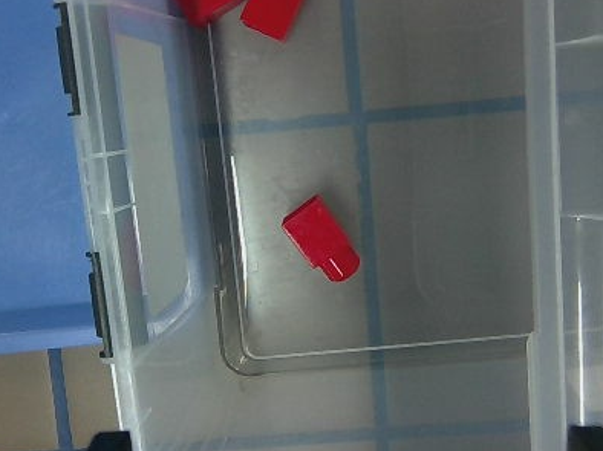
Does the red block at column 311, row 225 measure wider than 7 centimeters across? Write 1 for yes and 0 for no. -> 0
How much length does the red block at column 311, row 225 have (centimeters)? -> 5.9 centimeters.
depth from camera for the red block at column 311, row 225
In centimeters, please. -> 47.7 centimeters.
